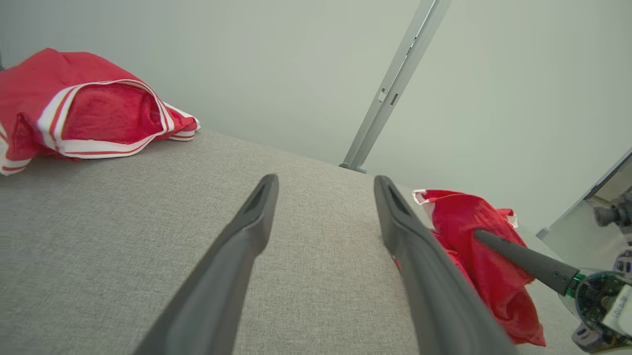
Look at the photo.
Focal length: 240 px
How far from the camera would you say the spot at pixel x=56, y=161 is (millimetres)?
approximately 242mm

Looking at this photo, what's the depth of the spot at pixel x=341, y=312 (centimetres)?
approximately 21.8cm

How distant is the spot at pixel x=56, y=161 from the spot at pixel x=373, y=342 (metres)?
approximately 0.365m

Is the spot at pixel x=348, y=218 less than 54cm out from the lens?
yes

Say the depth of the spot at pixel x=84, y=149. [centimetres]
approximately 24.5cm

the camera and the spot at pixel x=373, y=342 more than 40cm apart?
no

